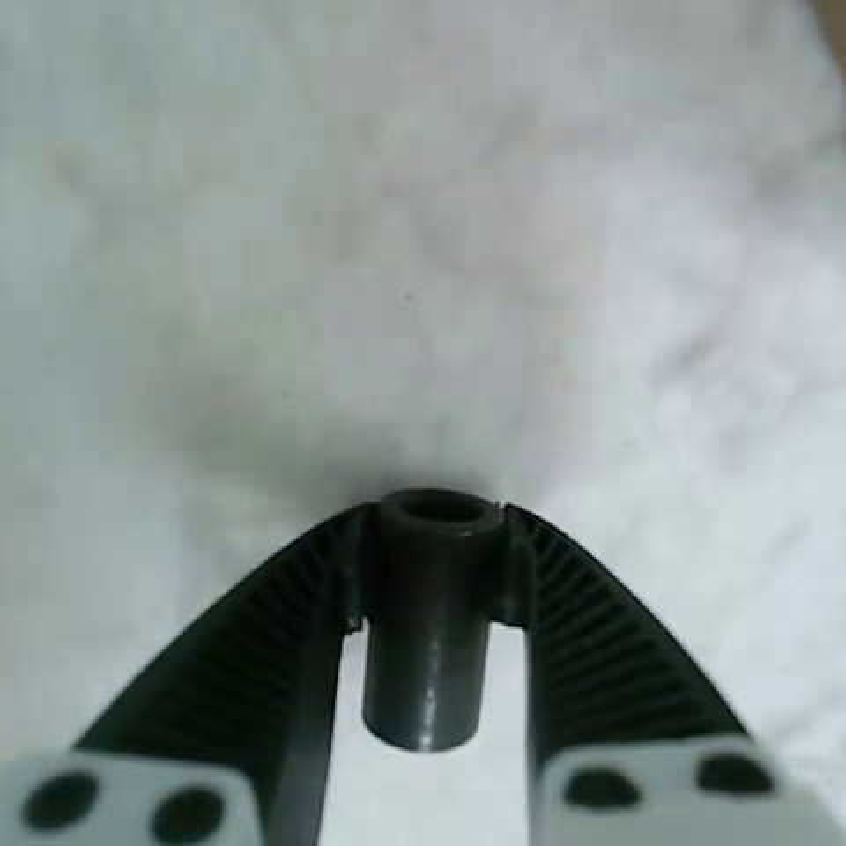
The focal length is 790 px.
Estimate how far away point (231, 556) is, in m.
0.130
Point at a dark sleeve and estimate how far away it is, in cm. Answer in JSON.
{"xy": [432, 621], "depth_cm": 11.6}
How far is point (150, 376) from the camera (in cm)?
12.1
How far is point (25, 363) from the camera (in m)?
0.119
